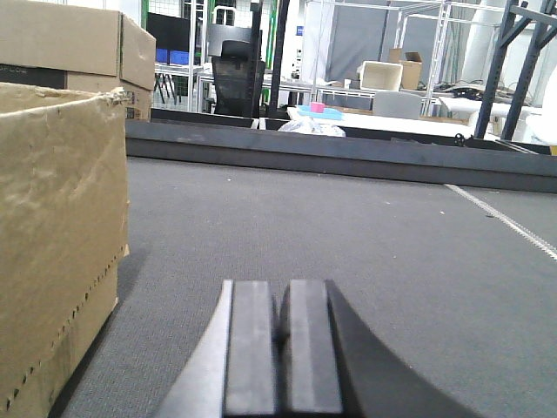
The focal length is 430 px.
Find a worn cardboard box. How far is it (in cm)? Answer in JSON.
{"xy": [63, 138], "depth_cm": 24.8}
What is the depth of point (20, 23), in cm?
87.8
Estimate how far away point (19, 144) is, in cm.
20.2
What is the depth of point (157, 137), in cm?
94.9
